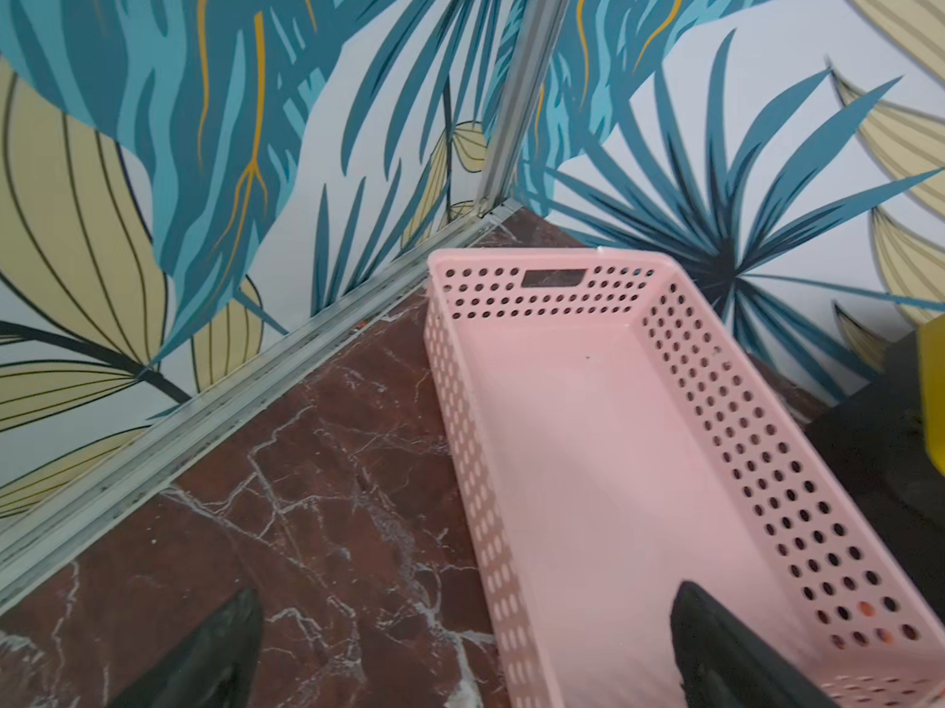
The gap between the jaw tips and the pink basket located at (701, 357) is about 0.36 m.
